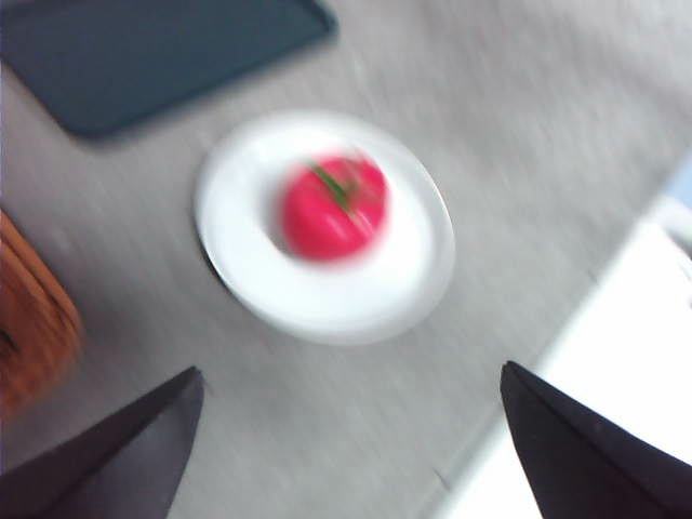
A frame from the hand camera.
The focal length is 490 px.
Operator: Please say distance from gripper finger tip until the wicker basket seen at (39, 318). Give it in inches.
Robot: Close to 7.4 in.
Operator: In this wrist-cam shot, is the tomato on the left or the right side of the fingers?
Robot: Confirmed: left.
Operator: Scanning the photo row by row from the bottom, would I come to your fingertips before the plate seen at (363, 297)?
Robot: Yes.
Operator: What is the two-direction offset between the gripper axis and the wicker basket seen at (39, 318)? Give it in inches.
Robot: Move 6.0 in to the left and 1.5 in down.
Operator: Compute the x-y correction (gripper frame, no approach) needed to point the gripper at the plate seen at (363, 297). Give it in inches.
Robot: In gripper coordinates, pointing the fingers straight at the plate seen at (363, 297) calls for a shift of 0.2 in to the right and 3.0 in down.
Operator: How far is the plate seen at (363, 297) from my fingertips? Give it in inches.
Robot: Approximately 9.0 in.
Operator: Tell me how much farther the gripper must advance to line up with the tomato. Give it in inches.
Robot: 8.3 in or so.
